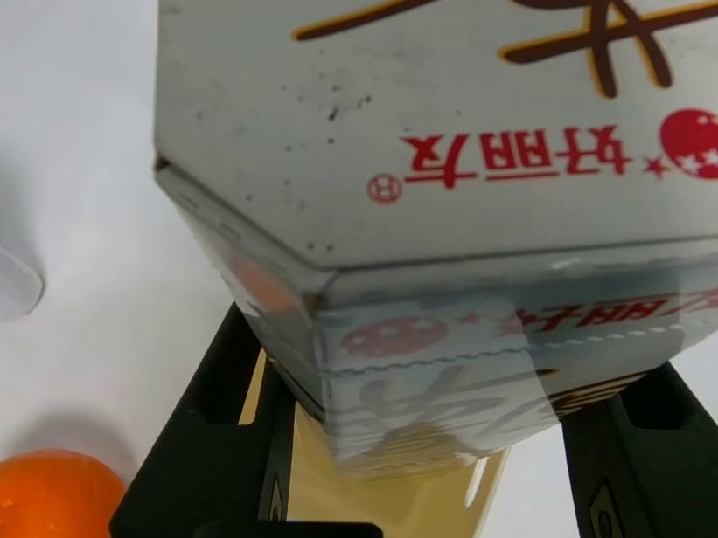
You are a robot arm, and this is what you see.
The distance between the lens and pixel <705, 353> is 35.8cm.
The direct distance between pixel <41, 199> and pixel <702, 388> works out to 44.1cm.
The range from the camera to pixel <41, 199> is 37.3cm.
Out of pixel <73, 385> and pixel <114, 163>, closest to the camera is pixel <73, 385>.
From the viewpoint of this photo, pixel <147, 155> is 38.9cm away.
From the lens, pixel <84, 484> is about 25.8cm away.
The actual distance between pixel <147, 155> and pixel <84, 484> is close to 22.0cm.
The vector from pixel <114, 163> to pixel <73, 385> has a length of 14.9cm.
